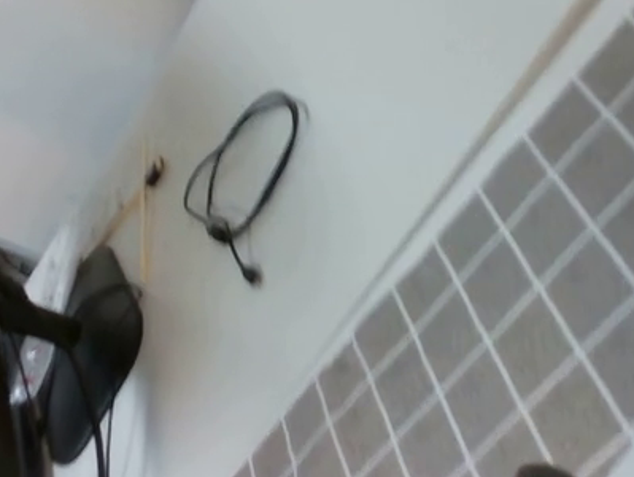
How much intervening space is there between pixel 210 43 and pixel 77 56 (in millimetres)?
384

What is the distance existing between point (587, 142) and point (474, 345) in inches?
4.74

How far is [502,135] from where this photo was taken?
0.554 meters

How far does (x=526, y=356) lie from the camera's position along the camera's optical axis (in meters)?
0.471

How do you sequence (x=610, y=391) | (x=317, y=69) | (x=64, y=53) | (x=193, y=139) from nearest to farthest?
(x=610, y=391) < (x=317, y=69) < (x=193, y=139) < (x=64, y=53)

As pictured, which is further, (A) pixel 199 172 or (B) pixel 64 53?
(B) pixel 64 53

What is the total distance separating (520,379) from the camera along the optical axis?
0.469 meters

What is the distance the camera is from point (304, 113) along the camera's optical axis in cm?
78.0

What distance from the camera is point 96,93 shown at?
1.370 metres

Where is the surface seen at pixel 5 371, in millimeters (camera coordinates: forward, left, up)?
(838, 268, -115)

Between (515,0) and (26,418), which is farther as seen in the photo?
(26,418)

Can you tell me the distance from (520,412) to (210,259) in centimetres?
40.8

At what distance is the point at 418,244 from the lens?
579mm

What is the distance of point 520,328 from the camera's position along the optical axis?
482mm

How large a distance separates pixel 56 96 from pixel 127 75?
10.3 cm

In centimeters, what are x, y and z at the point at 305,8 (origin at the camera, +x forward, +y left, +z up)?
(85.6, 1.0, 20.1)

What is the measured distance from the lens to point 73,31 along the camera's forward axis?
51.68 inches

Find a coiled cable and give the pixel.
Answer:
(250,182)
